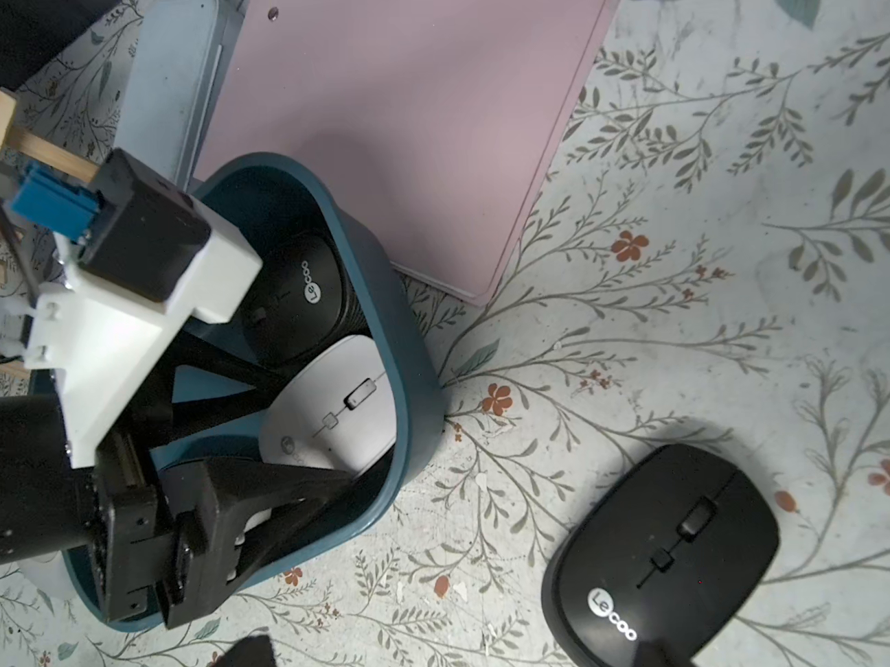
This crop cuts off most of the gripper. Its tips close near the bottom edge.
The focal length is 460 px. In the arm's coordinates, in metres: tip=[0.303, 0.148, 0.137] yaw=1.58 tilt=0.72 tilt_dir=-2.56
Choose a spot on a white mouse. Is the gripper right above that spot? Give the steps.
White mouse: pixel (328, 426)
Spot straight below the gripper: (569, 566)
Error right in the picture ≈ -0.109 m
Error up in the picture ≈ 0.053 m
Picture right, in the arm's axes = (cos(yaw), sin(yaw)) = (cos(1.58), sin(1.58)) = (-0.009, 1.000)
Picture up, in the arm's axes = (-sin(yaw), cos(yaw)) = (-1.000, -0.009)
Move = error right × picture right + error up × picture up = -0.109 × (-0.009, 1.000) + 0.053 × (-1.000, -0.009) = (-0.052, -0.109) m
Goal = tip + move = (0.303, 0.148) + (-0.052, -0.109) = (0.251, 0.039) m
Distance to move = √((-0.052)² + (-0.109)²) = 0.121 m
Lined up (within 0.02 m)? 0.121 ≥ 0.02, so no
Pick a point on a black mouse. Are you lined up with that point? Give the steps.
Black mouse: pixel (658, 569)
Spot straight below the gripper: (569, 566)
Error right in the picture ≈ 0.033 m
Error up in the picture ≈ 0.002 m
Picture right, in the arm's axes = (cos(yaw), sin(yaw)) = (cos(1.58), sin(1.58)) = (-0.009, 1.000)
Picture up, in the arm's axes = (-sin(yaw), cos(yaw)) = (-1.000, -0.009)
Move = error right × picture right + error up × picture up = 0.033 × (-0.009, 1.000) + 0.002 × (-1.000, -0.009) = (-0.002, 0.033) m
Goal = tip + move = (0.303, 0.148) + (-0.002, 0.033) = (0.301, 0.181) m
Distance to move = √((-0.002)² + 0.033²) = 0.033 m
Lined up (within 0.02 m)? 0.033 ≥ 0.02, so no
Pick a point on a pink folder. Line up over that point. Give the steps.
Pink folder: pixel (415, 94)
Spot straight below the gripper: (569, 566)
Error right in the picture ≈ -0.083 m
Error up in the picture ≈ 0.230 m
Picture right, in the arm's axes = (cos(yaw), sin(yaw)) = (cos(1.58), sin(1.58)) = (-0.009, 1.000)
Picture up, in the arm's axes = (-sin(yaw), cos(yaw)) = (-1.000, -0.009)
Move = error right × picture right + error up × picture up = -0.083 × (-0.009, 1.000) + 0.230 × (-1.000, -0.009) = (-0.229, -0.085) m
Goal = tip + move = (0.303, 0.148) + (-0.229, -0.085) = (0.074, 0.063) m
Distance to move = √((-0.229)² + (-0.085)²) = 0.244 m
Lined up to begin with (within 0.02 m)? 0.244 ≥ 0.02, so no
